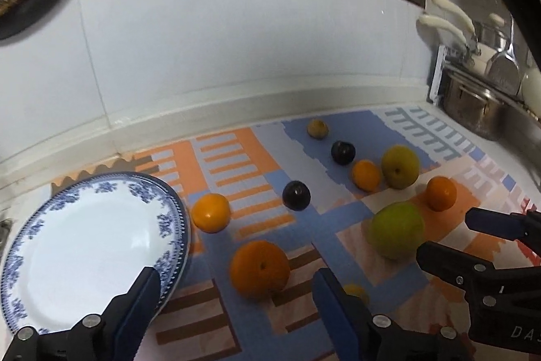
- If the plate located at (85,245) had to be moved to sit on the centre marker, should it go left or right?
- Right
- If a scanner read this picture from top to bottom, which of the small orange located at (260,270) or the small yellow fruit located at (317,129) would get scanned first?
- The small yellow fruit
